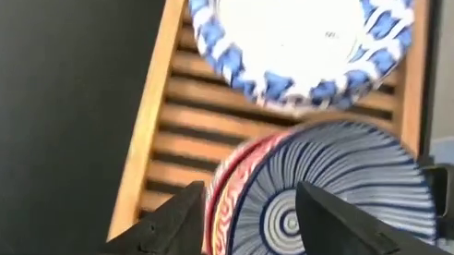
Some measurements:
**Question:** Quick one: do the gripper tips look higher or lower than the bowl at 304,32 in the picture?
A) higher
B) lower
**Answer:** B

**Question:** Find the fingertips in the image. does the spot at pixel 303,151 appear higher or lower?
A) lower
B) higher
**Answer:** B

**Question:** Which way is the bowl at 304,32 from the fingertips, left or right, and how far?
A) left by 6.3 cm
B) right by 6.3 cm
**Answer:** B

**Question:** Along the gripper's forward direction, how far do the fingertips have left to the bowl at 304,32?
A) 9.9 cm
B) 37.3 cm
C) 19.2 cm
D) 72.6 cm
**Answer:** C

